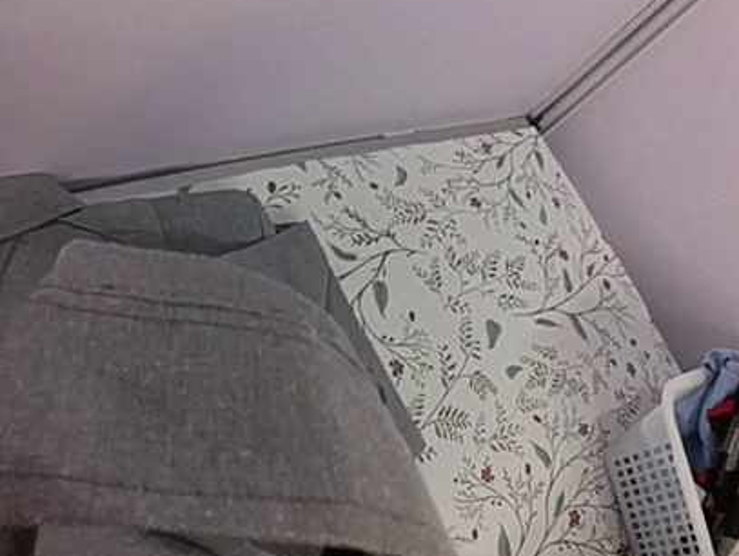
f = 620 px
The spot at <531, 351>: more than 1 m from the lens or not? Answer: no
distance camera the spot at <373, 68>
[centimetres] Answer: Roughly 46 cm.
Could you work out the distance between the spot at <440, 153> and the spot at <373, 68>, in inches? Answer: Close to 7 in.
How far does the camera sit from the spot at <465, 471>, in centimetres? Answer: 46 cm, roughly.
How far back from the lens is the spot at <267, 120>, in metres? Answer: The camera is 0.46 m from the spot at <267, 120>.
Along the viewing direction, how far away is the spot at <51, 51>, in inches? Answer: Approximately 11 in.
